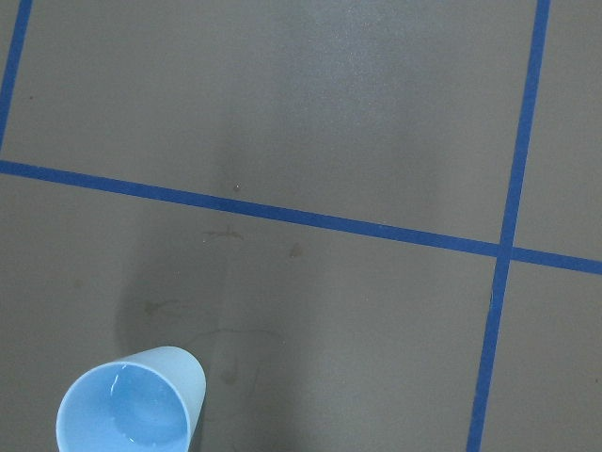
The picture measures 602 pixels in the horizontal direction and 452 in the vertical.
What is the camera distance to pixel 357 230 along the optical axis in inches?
12.91

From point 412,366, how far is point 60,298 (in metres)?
0.271

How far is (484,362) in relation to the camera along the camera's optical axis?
324 mm

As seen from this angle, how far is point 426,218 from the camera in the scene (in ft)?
1.075

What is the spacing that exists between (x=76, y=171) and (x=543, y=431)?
40.3cm

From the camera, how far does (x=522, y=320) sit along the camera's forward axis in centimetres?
32.5

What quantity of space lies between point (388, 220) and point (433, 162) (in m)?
0.056

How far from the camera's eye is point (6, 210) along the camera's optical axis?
0.332 metres

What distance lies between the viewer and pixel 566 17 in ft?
1.085

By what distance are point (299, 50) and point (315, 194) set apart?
0.111 meters

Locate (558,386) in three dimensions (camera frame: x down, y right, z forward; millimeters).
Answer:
(121, 192, 323)

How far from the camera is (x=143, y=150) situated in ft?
1.089

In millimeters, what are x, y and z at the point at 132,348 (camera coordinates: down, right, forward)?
(94, -128, 328)

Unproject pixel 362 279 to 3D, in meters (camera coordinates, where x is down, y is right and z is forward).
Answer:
(0.041, 0.046, 0.327)

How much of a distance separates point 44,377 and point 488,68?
0.411 m

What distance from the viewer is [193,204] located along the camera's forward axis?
0.330 m

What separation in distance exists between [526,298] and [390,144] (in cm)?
15.4

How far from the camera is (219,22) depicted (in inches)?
13.16
